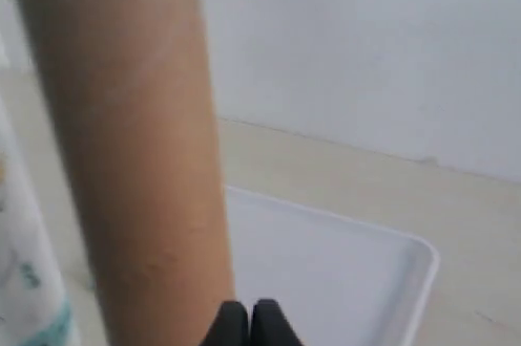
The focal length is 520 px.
**Question:** gripper left or right of the cardboard tube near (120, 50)?
**Answer:** Right.

**Question:** gripper right or left of the white tray near (351, 281)?
**Answer:** Left.

**Question:** Does sliding the cardboard tube across to the white tray near (351, 281) bring it closer to the camera or take it farther from the camera?
**Answer:** Farther.

**Question:** Take the cardboard tube as the reference point: in the frame, is the white tray near (351, 281) up or down from it?
**Answer:** Down.

